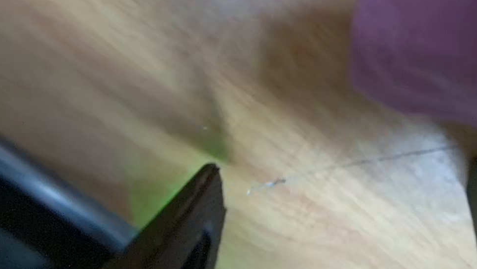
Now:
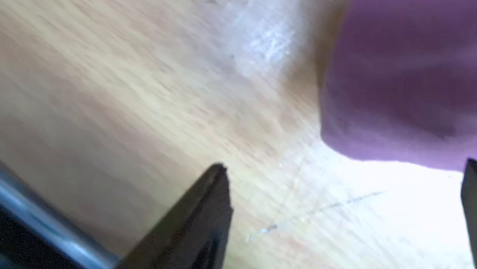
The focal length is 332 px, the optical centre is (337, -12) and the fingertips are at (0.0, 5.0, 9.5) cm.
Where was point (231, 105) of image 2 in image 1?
[223, 27]
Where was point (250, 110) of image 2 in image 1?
[250, 35]
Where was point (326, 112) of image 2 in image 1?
[361, 42]
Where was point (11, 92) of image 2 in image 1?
out of view
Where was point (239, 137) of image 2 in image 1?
[235, 70]
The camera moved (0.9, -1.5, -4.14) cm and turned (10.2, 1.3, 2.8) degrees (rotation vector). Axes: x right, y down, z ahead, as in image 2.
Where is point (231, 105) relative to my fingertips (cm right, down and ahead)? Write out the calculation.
In image 1: (223, 27)
Lens distortion: small
Corrected for the turn = (223, 27) rotated by (-10.2, -1.3, -2.8) degrees = (213, 96)
Shift in x = 213 - 231 = -18 px
Pixels from centre = 213 - 337 = -124 px
Depth = (focal length * move right - pixels from centre * move ahead) / shift = (332 * 0.9 - (-124) * (-4.14)) / (-18) = (298.8 - 513.36) / (-18) = -214.56 / (-18) = 11.9 cm
Right of the camera: about -3.8 cm
Down from the camera: about 3.9 cm
From the fingertips = (right, down, depth) - fingertips = (-3.8, 3.9, 11.9) - (0.0, 5.0, 9.5) = (-3.8, -1.1, 2.4) cm
Between the fingers? no
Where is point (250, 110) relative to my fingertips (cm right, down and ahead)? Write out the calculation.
In image 1: (250, 35)
Lens distortion: small
Corrected for the turn = (250, 35) rotated by (-10.2, -1.3, -2.8) degrees = (242, 103)
Shift in x = 242 - 250 = -8 px, too small to triangulate
Depth: about 12.6 cm
Right of the camera: about -3.3 cm
Down from the camera: about 4.3 cm
From the fingertips = (right, down, depth) - fingertips = (-3.3, 4.3, 12.6) - (0.0, 5.0, 9.5) = (-3.3, -0.7, 3.1) cm
Between the fingers? no
